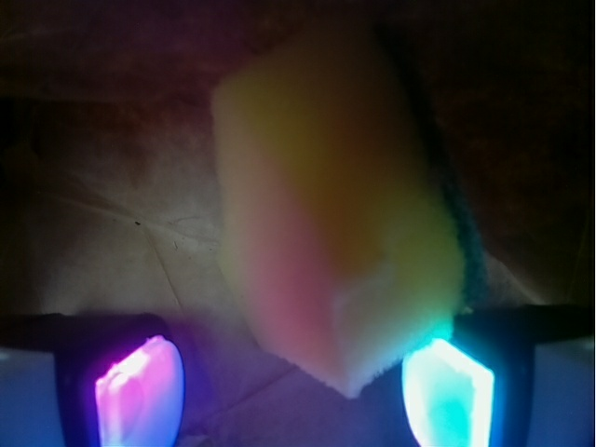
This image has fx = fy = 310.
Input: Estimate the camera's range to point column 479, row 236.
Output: Approx. 7.5 centimeters
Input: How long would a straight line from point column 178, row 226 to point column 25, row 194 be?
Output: Approx. 4.2 centimeters
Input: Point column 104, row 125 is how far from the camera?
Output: Approx. 7.7 centimeters
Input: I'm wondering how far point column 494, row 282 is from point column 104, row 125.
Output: Approx. 10.8 centimeters
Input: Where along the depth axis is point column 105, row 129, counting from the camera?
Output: Approx. 7.7 centimeters
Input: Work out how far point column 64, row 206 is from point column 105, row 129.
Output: Approx. 2.3 centimeters
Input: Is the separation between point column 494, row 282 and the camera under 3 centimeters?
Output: No
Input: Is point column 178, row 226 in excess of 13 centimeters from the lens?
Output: No
